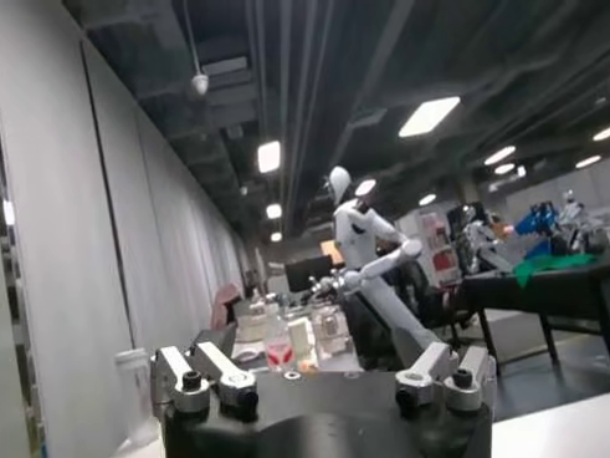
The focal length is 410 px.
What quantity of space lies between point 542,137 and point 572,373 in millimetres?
6567

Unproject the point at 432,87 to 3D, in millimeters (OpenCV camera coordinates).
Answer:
(1826, -2018, 5964)

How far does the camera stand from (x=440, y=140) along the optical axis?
830.7 cm

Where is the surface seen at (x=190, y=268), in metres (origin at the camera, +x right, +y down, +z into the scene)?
(-1.481, 0.504, 5.226)

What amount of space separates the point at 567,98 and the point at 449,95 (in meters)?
3.30

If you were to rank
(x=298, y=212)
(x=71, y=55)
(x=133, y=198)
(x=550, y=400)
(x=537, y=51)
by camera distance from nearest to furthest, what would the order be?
1. (x=550, y=400)
2. (x=71, y=55)
3. (x=133, y=198)
4. (x=537, y=51)
5. (x=298, y=212)

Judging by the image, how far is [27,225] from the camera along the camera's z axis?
1973 mm

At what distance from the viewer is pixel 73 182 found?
8.408 feet

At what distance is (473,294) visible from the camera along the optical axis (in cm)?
303.9

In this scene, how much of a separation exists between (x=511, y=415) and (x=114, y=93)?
4116 millimetres

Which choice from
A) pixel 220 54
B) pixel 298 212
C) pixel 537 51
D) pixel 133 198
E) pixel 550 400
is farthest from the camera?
pixel 298 212

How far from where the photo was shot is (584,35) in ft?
19.65

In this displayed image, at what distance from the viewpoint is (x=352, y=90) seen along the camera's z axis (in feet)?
19.15

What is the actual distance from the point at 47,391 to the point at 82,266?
2.697 ft

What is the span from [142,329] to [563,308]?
2.84 metres

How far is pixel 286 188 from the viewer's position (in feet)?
25.56

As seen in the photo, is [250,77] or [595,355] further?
[250,77]

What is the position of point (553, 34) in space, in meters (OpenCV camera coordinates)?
(3.543, -2.775, 5.996)

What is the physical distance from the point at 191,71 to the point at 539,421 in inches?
182.34

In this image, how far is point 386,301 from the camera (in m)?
2.27

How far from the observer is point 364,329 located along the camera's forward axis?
2.93 m

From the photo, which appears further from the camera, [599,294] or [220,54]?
[220,54]

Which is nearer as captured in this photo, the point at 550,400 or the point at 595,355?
the point at 550,400
